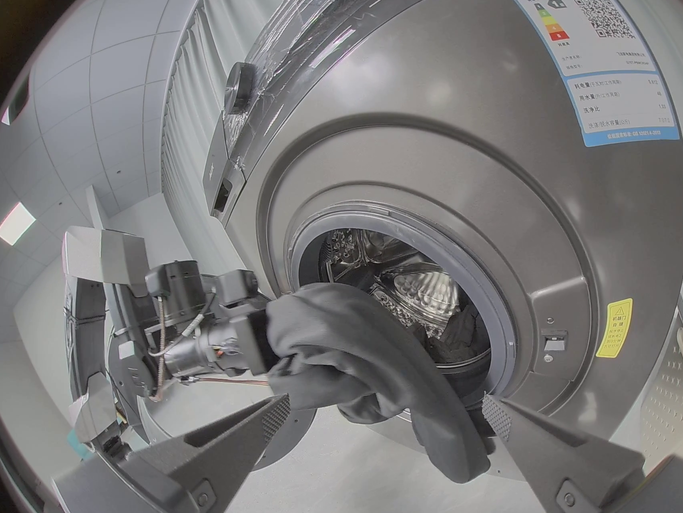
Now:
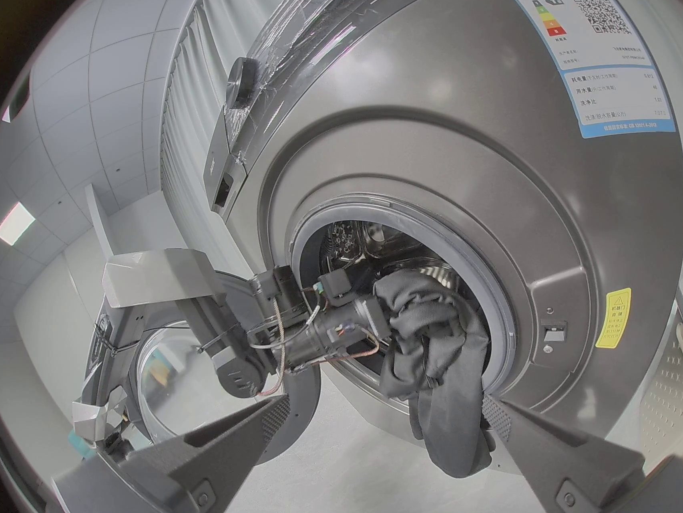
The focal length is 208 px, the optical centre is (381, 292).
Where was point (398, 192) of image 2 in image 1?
[397, 200]
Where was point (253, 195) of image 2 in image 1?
[251, 201]
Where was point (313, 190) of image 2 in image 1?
[312, 197]
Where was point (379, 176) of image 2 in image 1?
[378, 183]
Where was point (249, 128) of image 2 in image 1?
[247, 134]
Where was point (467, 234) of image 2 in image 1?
[466, 243]
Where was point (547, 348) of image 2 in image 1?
[547, 358]
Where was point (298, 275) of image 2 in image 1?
[297, 280]
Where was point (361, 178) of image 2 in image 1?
[360, 186]
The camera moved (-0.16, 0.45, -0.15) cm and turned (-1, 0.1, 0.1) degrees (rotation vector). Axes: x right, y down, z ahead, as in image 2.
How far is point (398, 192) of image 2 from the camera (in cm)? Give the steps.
Match in image 1: (397, 200)
Lens distortion: small
Without the rotation = (397, 200) rotated by (1, -0.1, -0.1) degrees = (397, 196)
Shift in y = 196 - 192 = 4 px, too small to triangulate
Estimated depth: about 15.3 cm
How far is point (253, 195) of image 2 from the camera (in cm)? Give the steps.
Match in image 1: (251, 201)
Lens distortion: too large to triangulate
Estimated depth: about 23.9 cm
